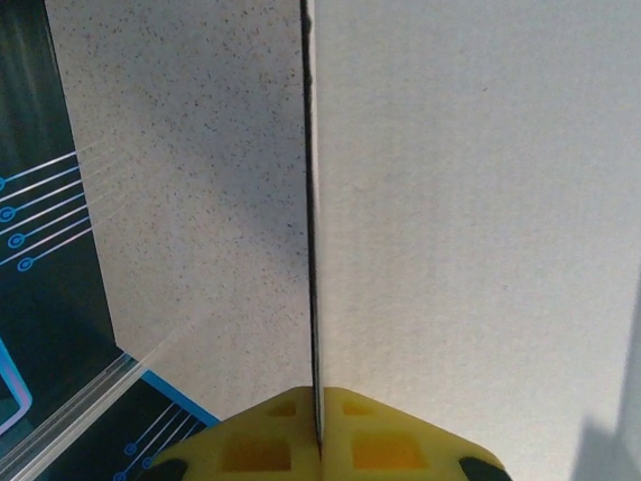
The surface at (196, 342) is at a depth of 0.56 meters.
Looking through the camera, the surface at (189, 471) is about 0.06 meters away.
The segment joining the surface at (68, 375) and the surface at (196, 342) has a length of 0.24 meters.
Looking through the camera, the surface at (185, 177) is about 0.40 meters away.
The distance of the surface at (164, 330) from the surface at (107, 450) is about 0.25 meters.
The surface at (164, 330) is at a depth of 0.59 meters.
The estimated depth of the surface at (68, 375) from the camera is 0.64 meters.
